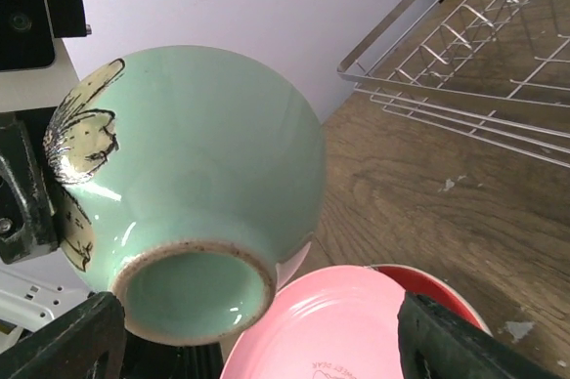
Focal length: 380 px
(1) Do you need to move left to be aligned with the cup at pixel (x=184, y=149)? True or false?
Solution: True.
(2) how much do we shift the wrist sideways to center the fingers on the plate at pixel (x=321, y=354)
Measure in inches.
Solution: Right 2.0 in.
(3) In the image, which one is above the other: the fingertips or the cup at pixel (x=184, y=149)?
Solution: The cup at pixel (x=184, y=149).
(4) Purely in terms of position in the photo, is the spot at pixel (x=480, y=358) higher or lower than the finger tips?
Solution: Lower.
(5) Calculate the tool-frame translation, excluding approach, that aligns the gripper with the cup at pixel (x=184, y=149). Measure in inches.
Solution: Left 0.9 in and up 1.2 in.
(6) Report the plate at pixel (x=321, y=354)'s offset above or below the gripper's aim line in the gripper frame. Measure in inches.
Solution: Down 7.5 in.
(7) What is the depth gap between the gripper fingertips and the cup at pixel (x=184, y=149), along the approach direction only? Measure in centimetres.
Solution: 3.4 cm.
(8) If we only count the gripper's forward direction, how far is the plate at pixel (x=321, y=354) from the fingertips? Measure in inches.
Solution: 5.9 in.
